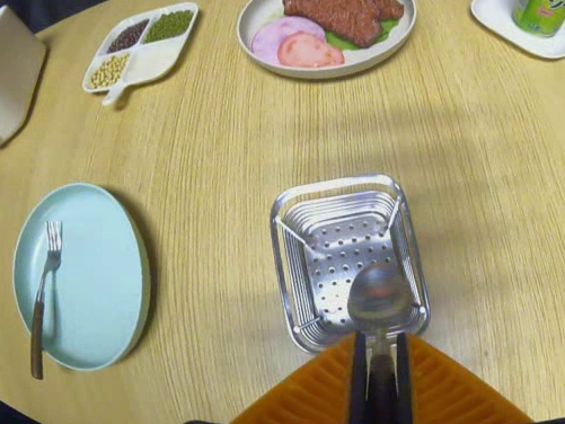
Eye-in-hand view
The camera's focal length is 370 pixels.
Quick one: depth of the light blue plate? Use millimetres. A rough figure will do. Number only. (Use "n/a" if it's out of view.) 335
Please report the distance between the lens and point <477, 179>. Use millimetres. A rough figure will do. Number only. 287
Report the depth value at point <365, 215>. Use millimetres. A rough figure will do. Number only. 283
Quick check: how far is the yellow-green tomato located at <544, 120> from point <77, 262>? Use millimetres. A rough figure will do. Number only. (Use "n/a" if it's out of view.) n/a
